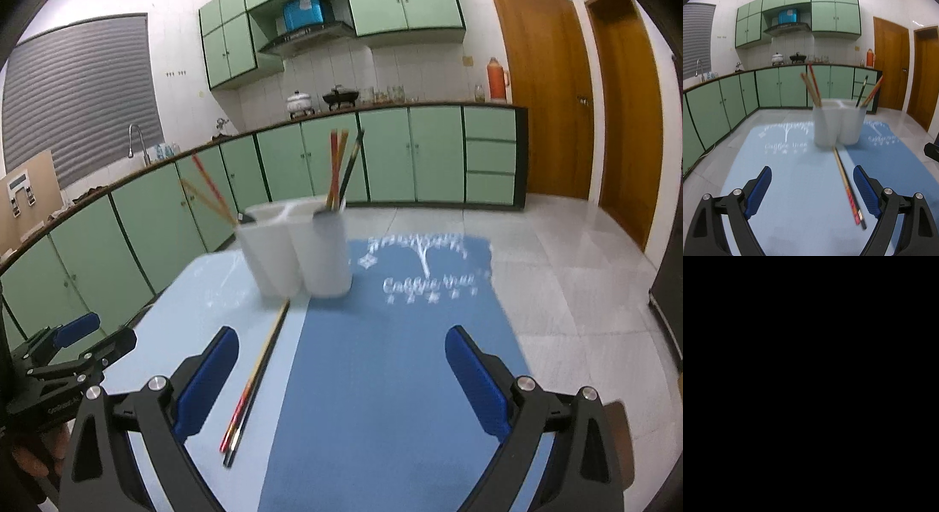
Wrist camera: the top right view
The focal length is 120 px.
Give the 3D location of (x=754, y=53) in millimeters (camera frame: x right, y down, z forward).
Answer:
(-1256, -1675, 2109)

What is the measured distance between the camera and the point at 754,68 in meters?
2.276

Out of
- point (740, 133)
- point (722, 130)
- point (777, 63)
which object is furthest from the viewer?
point (777, 63)

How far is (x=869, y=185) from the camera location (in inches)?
3.00

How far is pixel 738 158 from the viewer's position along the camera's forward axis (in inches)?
11.73

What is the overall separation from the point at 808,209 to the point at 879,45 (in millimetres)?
2701

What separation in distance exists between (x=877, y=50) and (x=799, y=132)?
8.036 ft

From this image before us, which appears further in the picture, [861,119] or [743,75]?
[743,75]

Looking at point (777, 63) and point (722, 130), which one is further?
point (777, 63)

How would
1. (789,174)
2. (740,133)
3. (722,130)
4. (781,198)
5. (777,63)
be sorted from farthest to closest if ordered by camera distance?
(777,63), (740,133), (722,130), (789,174), (781,198)

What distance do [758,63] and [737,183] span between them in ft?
8.900

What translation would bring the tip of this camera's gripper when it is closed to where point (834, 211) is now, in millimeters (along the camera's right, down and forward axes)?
(41, 110, 50)

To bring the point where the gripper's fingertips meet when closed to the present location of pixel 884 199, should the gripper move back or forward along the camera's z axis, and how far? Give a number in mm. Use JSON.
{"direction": "back", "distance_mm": 69}

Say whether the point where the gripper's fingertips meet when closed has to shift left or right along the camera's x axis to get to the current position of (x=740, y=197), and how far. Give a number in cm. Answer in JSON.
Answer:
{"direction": "left", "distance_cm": 4.9}

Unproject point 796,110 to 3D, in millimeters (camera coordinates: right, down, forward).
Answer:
(-250, -291, 2016)

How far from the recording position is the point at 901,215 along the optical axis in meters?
0.140

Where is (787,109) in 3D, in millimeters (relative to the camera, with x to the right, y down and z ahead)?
(-412, -315, 2060)

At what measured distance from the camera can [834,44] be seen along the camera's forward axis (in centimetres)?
187.3

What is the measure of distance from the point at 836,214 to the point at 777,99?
207.2 centimetres

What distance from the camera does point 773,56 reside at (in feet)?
5.986

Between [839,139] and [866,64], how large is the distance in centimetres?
188.9

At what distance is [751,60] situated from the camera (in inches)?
86.22

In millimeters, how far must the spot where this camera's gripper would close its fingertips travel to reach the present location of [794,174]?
152

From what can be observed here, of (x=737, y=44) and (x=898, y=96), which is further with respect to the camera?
(x=898, y=96)

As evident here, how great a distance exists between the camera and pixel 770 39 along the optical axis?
186.3 centimetres

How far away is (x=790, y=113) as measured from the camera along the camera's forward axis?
6.365 ft

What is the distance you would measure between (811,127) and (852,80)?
1566 mm
